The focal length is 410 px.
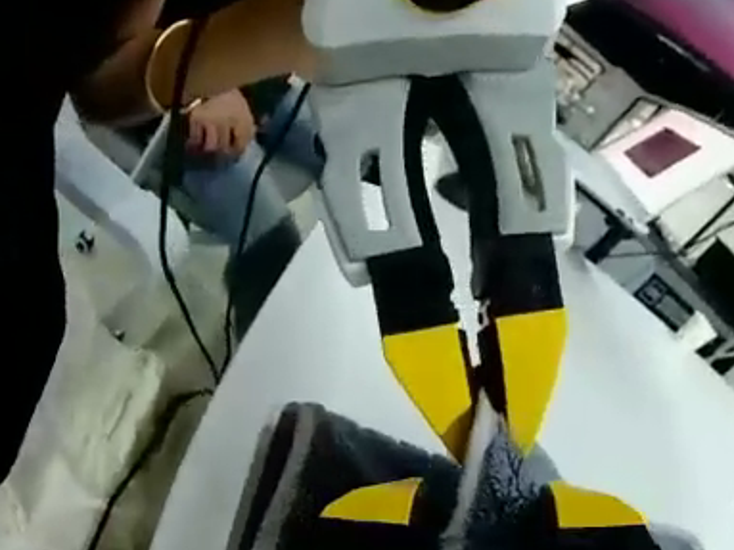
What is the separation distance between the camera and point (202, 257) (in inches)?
43.51

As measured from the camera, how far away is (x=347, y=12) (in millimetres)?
99

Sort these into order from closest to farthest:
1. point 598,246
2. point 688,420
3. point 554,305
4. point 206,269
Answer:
point 554,305
point 688,420
point 598,246
point 206,269

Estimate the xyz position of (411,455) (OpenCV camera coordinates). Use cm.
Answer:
(1.9, 9.0, 18.8)

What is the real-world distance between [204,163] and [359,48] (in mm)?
519

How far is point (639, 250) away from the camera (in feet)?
6.589

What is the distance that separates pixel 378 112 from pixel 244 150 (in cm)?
51.3

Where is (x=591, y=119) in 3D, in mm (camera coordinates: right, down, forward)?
(2816, -2131, 4475)

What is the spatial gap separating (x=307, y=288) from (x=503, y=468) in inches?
7.22

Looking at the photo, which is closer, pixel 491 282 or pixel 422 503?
pixel 422 503

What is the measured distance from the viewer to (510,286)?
0.375 feet

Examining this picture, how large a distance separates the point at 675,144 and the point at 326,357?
2.313 feet

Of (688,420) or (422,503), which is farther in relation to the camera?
(688,420)

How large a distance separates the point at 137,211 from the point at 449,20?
34.1 cm

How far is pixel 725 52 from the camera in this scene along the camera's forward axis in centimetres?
39.2

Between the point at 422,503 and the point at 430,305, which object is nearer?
the point at 422,503

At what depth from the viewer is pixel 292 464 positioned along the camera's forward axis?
155 millimetres

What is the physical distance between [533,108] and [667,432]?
46.3cm

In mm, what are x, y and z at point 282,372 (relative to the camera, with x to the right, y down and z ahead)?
(-45, 49, 203)

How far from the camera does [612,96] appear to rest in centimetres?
433.7

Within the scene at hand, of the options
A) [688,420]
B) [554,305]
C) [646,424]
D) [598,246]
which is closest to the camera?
[554,305]

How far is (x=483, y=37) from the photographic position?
10.3 cm

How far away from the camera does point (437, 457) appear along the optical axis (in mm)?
198
